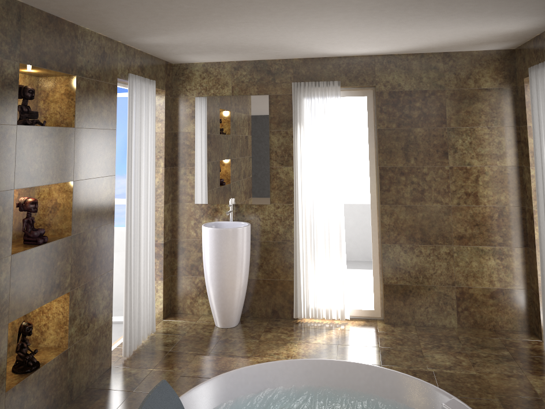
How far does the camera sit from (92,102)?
3.55 m

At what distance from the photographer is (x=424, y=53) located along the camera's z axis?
458cm

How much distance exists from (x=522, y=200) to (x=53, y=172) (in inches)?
153

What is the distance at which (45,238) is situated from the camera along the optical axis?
318 cm

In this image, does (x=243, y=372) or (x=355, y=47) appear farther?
(x=355, y=47)

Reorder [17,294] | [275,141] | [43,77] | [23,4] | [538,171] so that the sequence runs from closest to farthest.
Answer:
[23,4] → [17,294] → [43,77] → [538,171] → [275,141]

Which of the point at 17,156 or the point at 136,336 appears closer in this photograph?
the point at 17,156

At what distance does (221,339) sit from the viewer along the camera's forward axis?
4.64 m

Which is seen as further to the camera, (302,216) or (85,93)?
(302,216)

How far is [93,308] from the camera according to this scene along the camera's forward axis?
3.82 metres

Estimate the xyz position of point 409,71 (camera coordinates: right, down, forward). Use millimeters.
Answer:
(1313, -1246, 4623)

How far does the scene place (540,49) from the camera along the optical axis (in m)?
3.82

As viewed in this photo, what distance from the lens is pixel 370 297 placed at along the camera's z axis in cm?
583

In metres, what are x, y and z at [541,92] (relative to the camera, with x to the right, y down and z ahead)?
(2.08, -0.85, 3.78)

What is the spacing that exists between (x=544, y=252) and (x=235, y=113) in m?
2.92

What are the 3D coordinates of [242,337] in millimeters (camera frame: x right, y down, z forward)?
(-263, 1109, 4696)

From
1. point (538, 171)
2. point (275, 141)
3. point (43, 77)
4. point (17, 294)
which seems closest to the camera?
point (17, 294)

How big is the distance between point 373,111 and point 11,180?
3.28m

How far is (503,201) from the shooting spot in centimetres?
464

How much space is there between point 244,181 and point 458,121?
212 cm

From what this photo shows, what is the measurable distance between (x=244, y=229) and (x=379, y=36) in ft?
6.93

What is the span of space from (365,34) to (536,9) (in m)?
1.19

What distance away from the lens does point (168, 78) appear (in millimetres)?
4937
